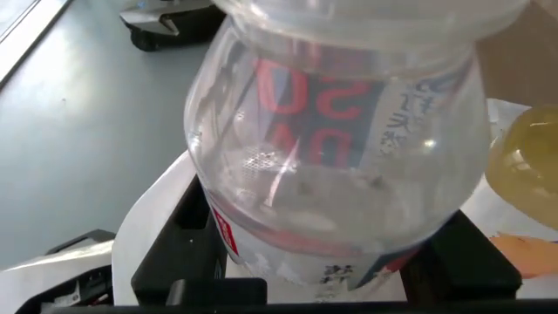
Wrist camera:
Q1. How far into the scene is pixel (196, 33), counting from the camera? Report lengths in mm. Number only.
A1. 1465

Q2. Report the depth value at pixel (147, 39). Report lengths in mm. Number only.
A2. 1470

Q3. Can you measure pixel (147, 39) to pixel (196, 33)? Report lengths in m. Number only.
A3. 0.259

